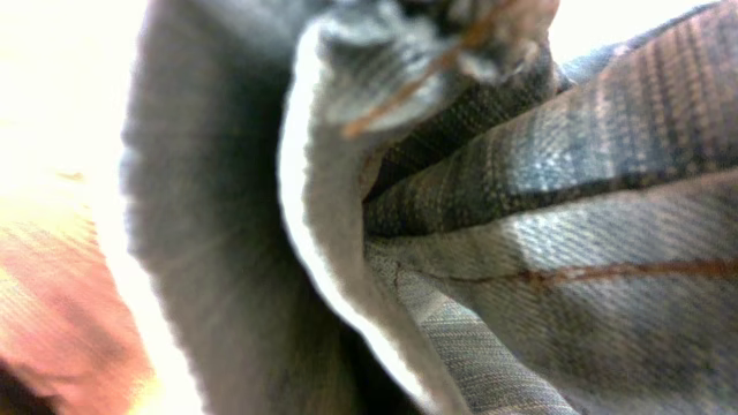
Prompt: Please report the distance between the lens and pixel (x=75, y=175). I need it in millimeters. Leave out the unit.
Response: 278

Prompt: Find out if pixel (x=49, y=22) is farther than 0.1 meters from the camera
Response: yes

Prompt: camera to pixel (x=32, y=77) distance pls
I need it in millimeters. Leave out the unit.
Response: 278

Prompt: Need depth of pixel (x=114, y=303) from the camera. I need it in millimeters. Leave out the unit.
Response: 283

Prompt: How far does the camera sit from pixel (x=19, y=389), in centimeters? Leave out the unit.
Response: 32.6

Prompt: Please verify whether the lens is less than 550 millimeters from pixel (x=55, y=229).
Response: yes

